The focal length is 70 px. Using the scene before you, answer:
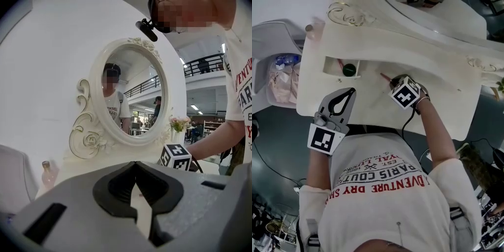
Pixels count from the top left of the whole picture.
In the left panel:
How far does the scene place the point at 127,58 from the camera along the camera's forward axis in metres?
0.353

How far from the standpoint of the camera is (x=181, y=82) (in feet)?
2.225

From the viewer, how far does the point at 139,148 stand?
16.35 inches

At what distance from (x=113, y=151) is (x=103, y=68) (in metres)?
0.370

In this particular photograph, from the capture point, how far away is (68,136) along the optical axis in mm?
277

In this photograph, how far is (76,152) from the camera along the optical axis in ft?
0.848

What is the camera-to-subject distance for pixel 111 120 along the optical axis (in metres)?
0.308

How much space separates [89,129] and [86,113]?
64 millimetres

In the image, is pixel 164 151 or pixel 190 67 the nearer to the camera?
pixel 164 151

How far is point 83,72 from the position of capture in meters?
0.273

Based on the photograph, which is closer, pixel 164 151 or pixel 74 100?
pixel 164 151

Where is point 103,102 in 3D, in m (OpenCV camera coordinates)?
(-0.090, -0.092, 0.285)

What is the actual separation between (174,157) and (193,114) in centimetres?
601.7

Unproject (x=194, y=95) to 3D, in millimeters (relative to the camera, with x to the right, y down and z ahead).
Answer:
(3022, -1376, 2402)

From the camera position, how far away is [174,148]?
0.183m

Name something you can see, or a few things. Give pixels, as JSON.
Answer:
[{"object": "oval mirror", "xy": [130, 99]}]

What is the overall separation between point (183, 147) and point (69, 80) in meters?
0.499

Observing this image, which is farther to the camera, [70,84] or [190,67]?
[190,67]
